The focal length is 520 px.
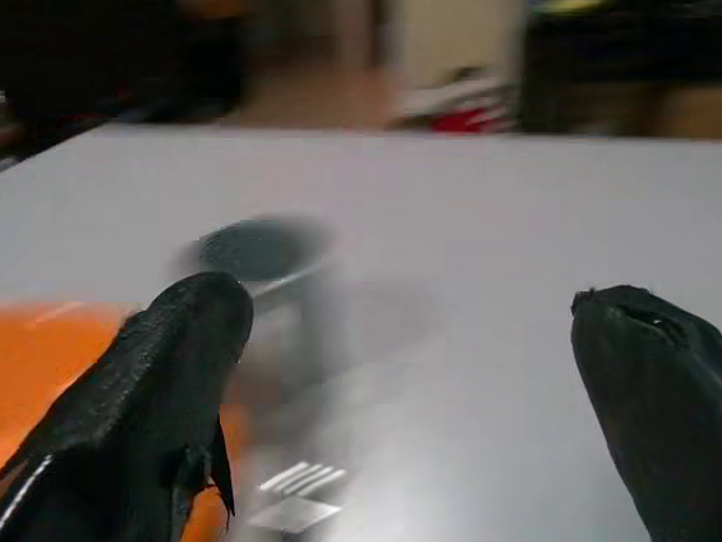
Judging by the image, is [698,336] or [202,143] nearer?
[698,336]

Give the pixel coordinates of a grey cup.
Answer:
[260,269]

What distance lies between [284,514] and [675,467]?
0.20m

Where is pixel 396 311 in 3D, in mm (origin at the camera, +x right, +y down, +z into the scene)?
(25, 28, 364)

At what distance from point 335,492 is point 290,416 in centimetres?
5.4

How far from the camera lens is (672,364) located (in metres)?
0.07

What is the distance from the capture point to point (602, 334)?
0.09m

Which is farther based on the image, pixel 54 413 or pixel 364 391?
pixel 364 391

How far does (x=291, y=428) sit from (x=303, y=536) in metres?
0.06

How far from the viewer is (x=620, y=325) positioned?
8.4cm

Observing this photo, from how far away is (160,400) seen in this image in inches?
2.62

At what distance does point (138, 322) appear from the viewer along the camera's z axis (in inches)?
2.98

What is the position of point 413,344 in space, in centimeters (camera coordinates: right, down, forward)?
(3.4, 4.6, 33.3)

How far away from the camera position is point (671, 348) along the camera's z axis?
2.86 inches

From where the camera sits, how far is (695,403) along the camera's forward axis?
0.07m

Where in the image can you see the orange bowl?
[31, 376]

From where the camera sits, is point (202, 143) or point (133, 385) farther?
point (202, 143)

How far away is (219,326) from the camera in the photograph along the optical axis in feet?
0.28

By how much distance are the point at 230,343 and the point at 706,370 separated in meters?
0.07
